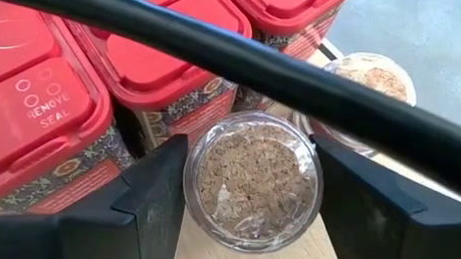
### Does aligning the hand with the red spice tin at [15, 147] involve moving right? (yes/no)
No.

